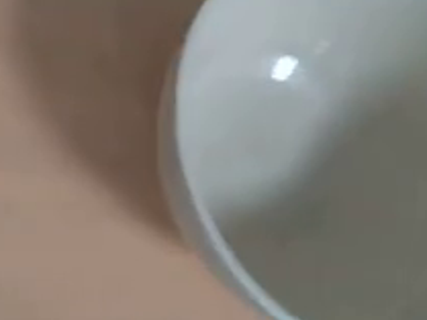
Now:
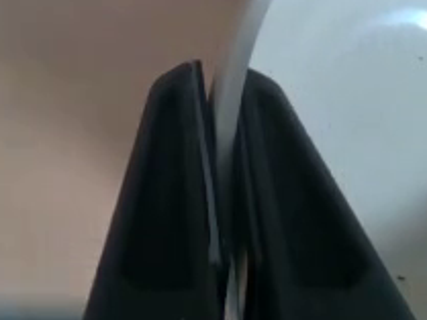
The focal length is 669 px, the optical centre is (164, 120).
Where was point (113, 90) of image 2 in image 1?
[71, 151]
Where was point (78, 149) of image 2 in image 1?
[49, 195]
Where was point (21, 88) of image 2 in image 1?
[5, 152]
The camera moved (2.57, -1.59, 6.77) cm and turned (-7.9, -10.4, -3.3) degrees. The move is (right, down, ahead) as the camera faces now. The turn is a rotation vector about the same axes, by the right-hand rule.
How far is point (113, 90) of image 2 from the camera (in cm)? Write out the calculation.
Match in image 1: (71, 151)
Lens distortion: small
With the camera's turn undone = (71, 151) rotated by (7.9, 10.4, 3.3) degrees = (194, 57)
Parallax in x = 194 − 113 = 81 px
Pixels from centre = 194 − 164 = 30 px
Depth = (focal length × move right − pixels from centre × move ahead) ÷ parallax = (669 × 2.57 − 30 × 6.77) ÷ 81 = (1719.33 − 203.1) ÷ 81 = 1516.23 ÷ 81 = 18.7 cm
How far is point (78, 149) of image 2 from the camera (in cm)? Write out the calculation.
Match in image 1: (49, 195)
Lens distortion: small
With the camera's turn undone = (49, 195) rotated by (7.9, 10.4, 3.3) degrees = (171, 99)
Parallax in x = 171 − 78 = 93 px
Pixels from centre = 171 − 164 = 7 px
Depth = (focal length × move right − pixels from centre × move ahead) ÷ parallax = (669 × 2.57 − 7 × 6.77) ÷ 93 = (1719.33 − 47.39) ÷ 93 = 1671.94 ÷ 93 = 18.0 cm
